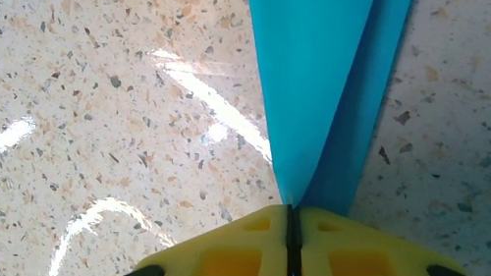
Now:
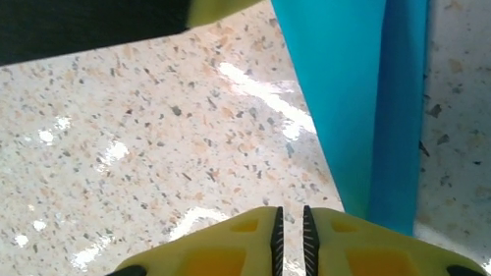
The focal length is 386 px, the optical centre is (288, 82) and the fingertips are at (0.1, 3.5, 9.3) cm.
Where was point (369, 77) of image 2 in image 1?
[340, 71]
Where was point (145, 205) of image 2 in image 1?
[55, 186]
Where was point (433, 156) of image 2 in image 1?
[393, 164]
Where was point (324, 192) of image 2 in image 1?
[271, 190]
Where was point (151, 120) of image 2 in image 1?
[82, 88]
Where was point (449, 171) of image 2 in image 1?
[406, 181]
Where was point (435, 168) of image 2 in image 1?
[393, 177]
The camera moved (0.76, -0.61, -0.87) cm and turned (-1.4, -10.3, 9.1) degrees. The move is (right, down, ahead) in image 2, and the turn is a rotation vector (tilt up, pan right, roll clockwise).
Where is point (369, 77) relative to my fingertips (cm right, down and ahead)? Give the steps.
In image 1: (340, 71)
Lens distortion: small
Without the rotation = (340, 71) rotated by (1.4, 10.3, -9.1) degrees = (410, 47)
Parallax in x = 410 - 369 = 41 px
Pixels from centre = 410 - 288 = 122 px
Depth = (focal length * move right - pixels from centre * move ahead) / parallax = (386 * 0.76 - 122 * (-0.87)) / 41 = (293.36 - (-106.14)) / 41 = 399.5 / 41 = 9.7 cm
Right of the camera = (x - centre x) * depth / focal length = (369 - 288) * 9.7 / 386 = 2.0 cm
Down from the camera = (y - centre y) * depth / focal length = (77 - 82) * 9.7 / 386 = -0.1 cm
Offset = (right, down, depth) - fingertips = (2.0, -0.1, 9.7) - (0.1, 3.5, 9.3) = (1.9, -3.6, 0.4) cm
If I closed now, would that point be between the fingertips? no
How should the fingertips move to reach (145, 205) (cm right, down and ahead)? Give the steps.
In image 1: (55, 186)
Lens distortion: small, but there's too little parallax to triangulate reliably
Depth ~ 14.7 cm
Right of the camera = (x - centre x) * depth / focal length = (145 - 288) * 14.7 / 386 = -5.4 cm
Down from the camera = (y - centre y) * depth / focal length = (205 - 82) * 14.7 / 386 = 4.7 cm
Offset = (right, down, depth) - fingertips = (-5.4, 4.7, 14.7) - (0.1, 3.5, 9.3) = (-5.5, 1.2, 5.4) cm
If I closed now, would that point be between the fingertips? no
